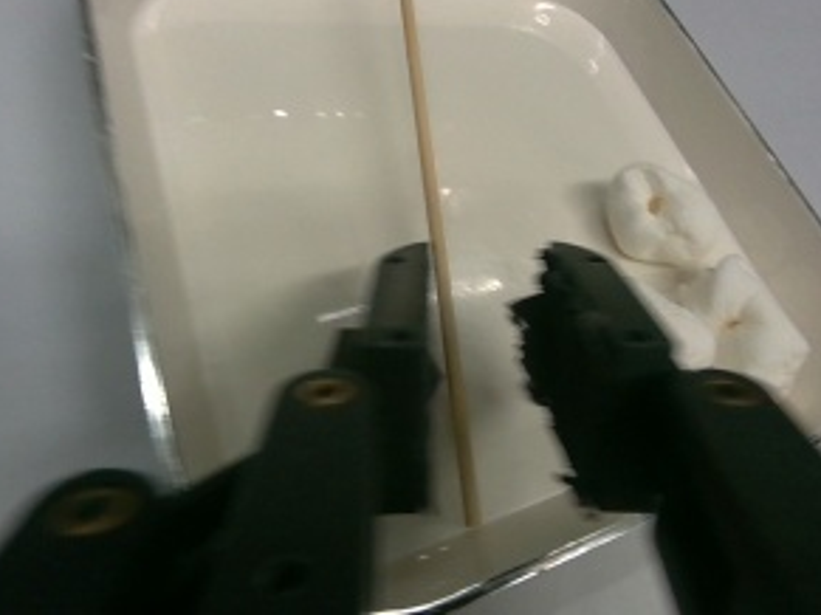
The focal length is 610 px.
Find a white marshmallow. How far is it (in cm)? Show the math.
Position in the image: (667, 224)
Opposite edges: (607, 215), (718, 215)
Size in the image = 718 − 607 = 111 px
Actual size ≈ 2.5 cm
Distance = focal length × actual size / size in the image = 610 × 2.5 / 111 = 13.7 cm
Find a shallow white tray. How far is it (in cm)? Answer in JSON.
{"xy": [246, 38], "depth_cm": 14.0}
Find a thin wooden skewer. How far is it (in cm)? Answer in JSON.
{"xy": [458, 402], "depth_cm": 11.2}
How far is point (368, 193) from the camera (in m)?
0.130
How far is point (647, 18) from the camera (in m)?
0.174
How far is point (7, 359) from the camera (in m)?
0.094
